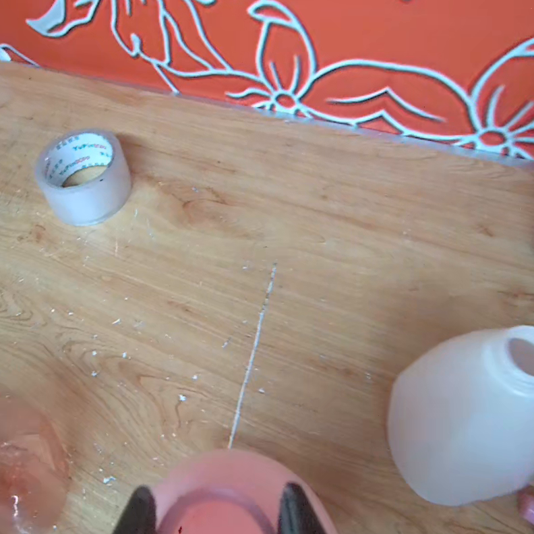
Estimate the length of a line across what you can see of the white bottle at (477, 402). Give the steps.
Real span ≈ 9.1 cm
Endpoints: (462, 335), (499, 494)
Apparent span = √((499 - 462)² + (494 - 335)²) = 163 px
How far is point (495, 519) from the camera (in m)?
0.289
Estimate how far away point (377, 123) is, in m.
0.530
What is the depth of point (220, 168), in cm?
50.7
